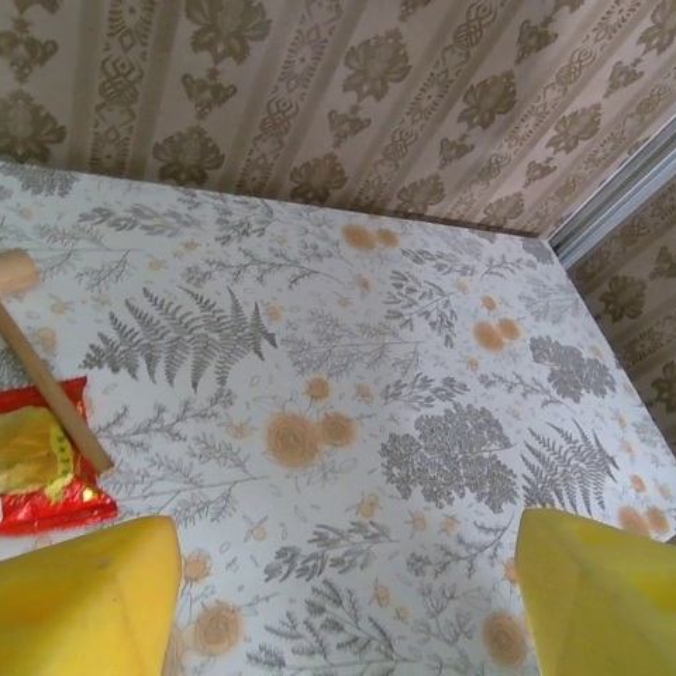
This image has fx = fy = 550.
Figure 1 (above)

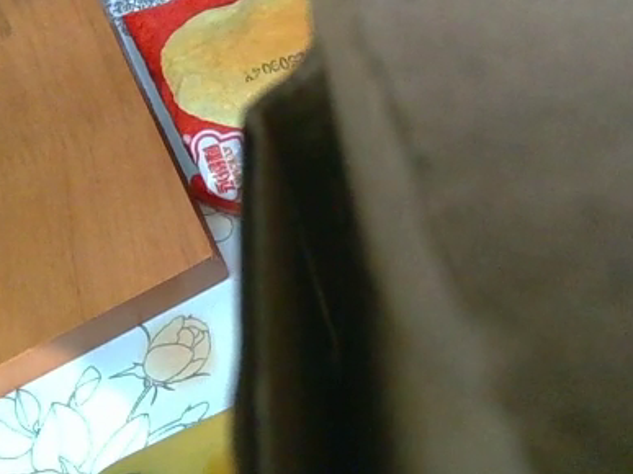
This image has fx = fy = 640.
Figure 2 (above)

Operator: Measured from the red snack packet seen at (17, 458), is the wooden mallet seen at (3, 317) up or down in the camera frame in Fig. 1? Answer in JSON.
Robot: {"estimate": "up"}
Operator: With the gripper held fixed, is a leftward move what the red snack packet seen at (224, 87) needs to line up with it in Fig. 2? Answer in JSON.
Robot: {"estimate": false}
